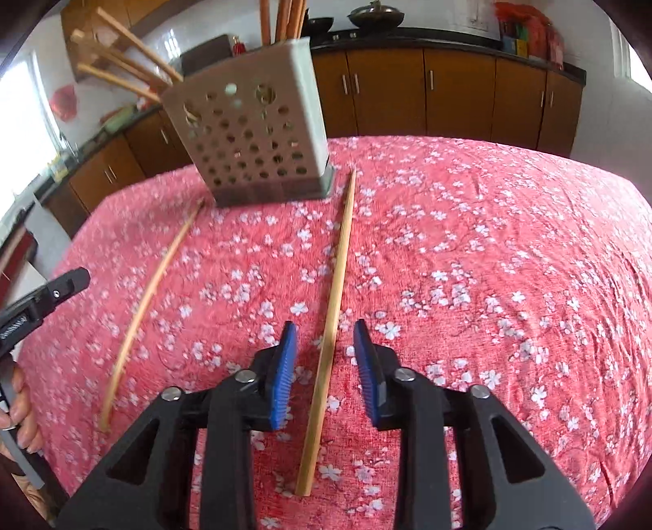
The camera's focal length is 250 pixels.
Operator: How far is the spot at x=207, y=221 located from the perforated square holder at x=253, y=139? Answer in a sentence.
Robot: In the real scene, the spot at x=207, y=221 and the perforated square holder at x=253, y=139 are separated by 103 millimetres, point to point.
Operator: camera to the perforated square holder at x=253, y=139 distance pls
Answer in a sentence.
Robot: In camera coordinates, the perforated square holder at x=253, y=139 has a depth of 184 millimetres.
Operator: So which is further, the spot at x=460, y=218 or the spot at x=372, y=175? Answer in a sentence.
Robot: From the camera's viewpoint, the farther of the spot at x=460, y=218 and the spot at x=372, y=175 is the spot at x=372, y=175.
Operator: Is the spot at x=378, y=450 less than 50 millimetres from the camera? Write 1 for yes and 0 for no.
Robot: 0
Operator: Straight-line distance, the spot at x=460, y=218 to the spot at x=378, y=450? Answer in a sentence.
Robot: The distance from the spot at x=460, y=218 to the spot at x=378, y=450 is 176 millimetres.
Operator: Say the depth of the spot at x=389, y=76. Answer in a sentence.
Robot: The camera sees the spot at x=389, y=76 at a depth of 937 millimetres.
